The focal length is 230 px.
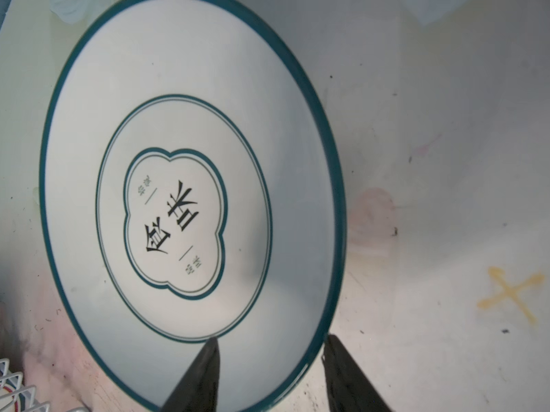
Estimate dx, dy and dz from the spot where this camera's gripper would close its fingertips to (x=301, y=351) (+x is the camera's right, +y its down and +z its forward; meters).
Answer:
(0.016, 0.008, 0.012)

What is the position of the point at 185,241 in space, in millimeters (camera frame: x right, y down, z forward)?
(-53, 20, 136)

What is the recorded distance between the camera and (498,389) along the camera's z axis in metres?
0.107

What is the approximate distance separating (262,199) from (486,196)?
0.328 feet

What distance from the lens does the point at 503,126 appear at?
10.3 centimetres

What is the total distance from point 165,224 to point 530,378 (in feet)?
0.640

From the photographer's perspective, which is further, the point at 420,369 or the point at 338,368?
the point at 420,369

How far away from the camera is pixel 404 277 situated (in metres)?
0.118

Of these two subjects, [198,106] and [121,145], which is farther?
[121,145]

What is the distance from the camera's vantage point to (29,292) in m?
0.250

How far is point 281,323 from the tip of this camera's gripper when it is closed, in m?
0.018

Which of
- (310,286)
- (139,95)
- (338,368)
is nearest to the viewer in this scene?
(338,368)

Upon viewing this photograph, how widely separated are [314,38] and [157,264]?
6.01 inches

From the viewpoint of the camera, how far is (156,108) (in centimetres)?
12.8

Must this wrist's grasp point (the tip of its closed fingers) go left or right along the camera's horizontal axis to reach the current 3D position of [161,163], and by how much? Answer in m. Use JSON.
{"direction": "left", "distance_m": 0.063}

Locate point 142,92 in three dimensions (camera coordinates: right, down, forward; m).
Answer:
(-0.073, -0.058, 0.128)

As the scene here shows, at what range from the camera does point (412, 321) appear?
118 mm

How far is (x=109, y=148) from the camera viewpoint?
14.3 centimetres

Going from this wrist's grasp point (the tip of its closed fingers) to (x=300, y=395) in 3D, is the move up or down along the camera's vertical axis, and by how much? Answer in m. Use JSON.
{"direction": "down", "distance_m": 0.057}

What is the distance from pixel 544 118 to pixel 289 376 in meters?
0.148

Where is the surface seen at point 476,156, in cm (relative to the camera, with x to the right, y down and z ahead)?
(8.9, -2.1, 10.6)

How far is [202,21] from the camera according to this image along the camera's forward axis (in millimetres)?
103

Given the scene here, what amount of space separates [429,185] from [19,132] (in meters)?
0.359

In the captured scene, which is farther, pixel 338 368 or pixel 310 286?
pixel 310 286

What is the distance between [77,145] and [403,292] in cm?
20.8

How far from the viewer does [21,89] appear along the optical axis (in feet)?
0.737

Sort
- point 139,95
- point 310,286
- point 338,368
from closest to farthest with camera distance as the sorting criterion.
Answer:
point 338,368
point 310,286
point 139,95
